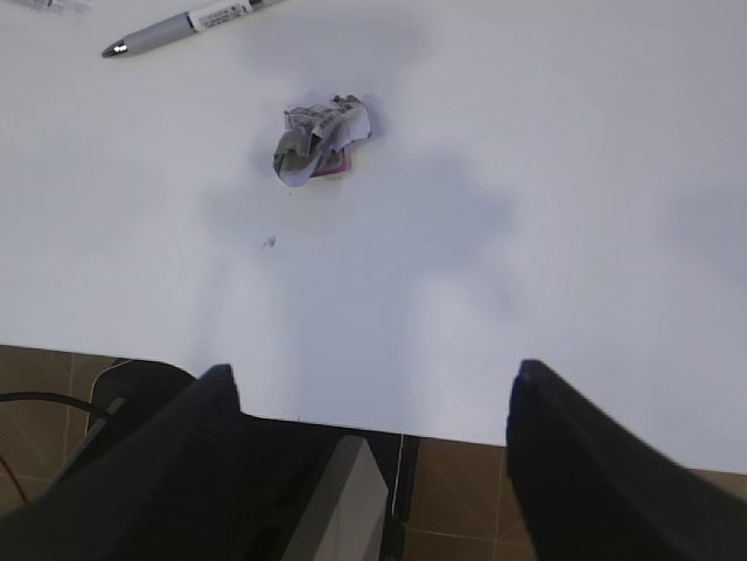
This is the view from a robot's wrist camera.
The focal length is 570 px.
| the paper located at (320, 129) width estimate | 0.051 meters |
